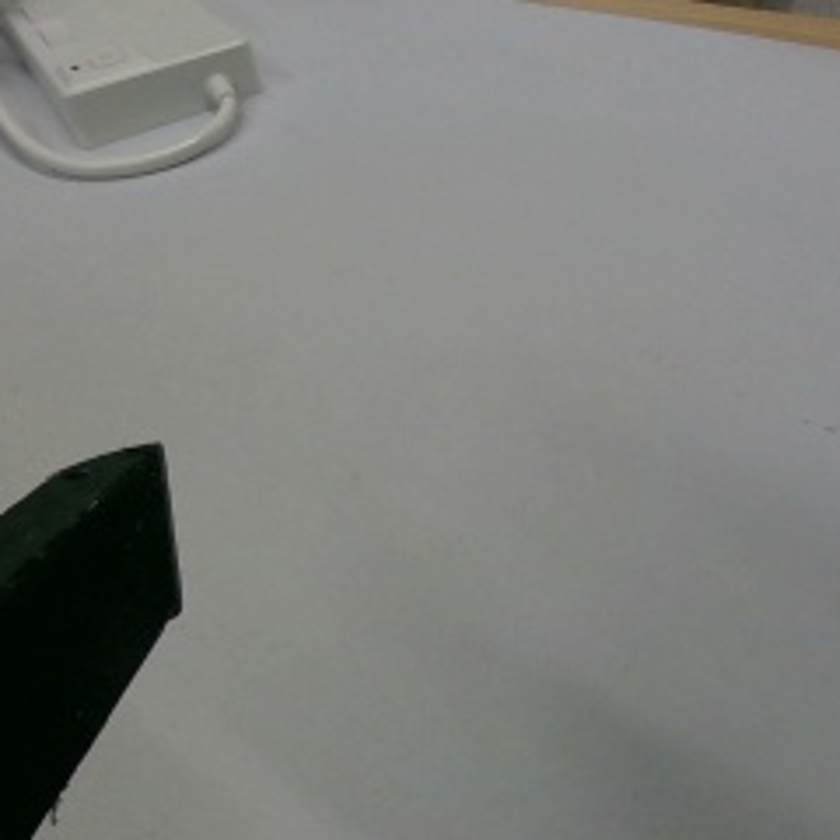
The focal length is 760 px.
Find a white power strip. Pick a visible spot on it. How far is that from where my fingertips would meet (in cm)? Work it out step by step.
Where the fingertips would meet: at (517, 463), depth ≈ 11.2 cm
White power strip: at (127, 57), depth ≈ 33.4 cm
Forward = object depth − fingertip depth = 33.4 − 11.2 = 22.2 cm
Right of the fingertips ≈ -15.4 cm
Down from the fingertips ≈ -16.6 cm
Straight-line distance = √(forward² + right² + down²) = √(22.2² + (-15.4)² + (-16.6)²) = 31.7 cm
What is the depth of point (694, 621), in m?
0.155
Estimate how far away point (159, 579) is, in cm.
8.8
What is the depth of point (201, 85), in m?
0.338
